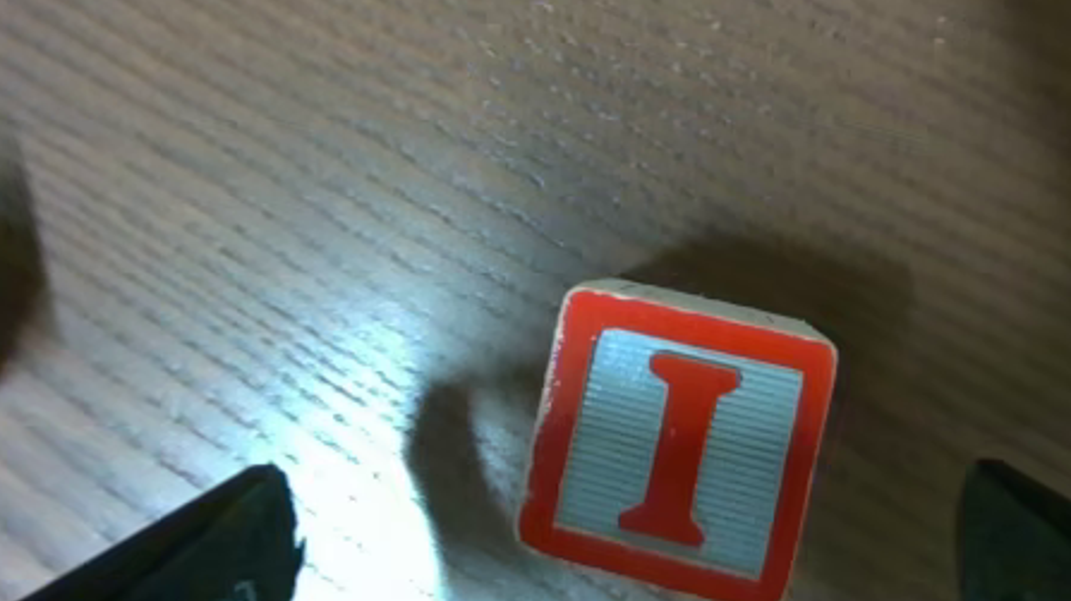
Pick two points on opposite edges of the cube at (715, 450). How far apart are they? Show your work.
Real span ≈ 3.0 cm
Endpoints: (540, 411), (811, 472)
Apparent span = √((811 - 540)² + (472 - 411)²) = 278 px
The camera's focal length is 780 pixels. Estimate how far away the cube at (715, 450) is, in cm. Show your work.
Depth = focal length × real span / apparent span = 780 × 3.0 / 278 = 8.4 cm
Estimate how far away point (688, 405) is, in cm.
8.5
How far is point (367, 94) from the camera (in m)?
0.12
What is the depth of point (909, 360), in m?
0.11
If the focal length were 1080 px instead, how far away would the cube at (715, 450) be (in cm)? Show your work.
Depth = focal length × real span / apparent span = 1080 × 3.0 / 278 = 11.7 cm
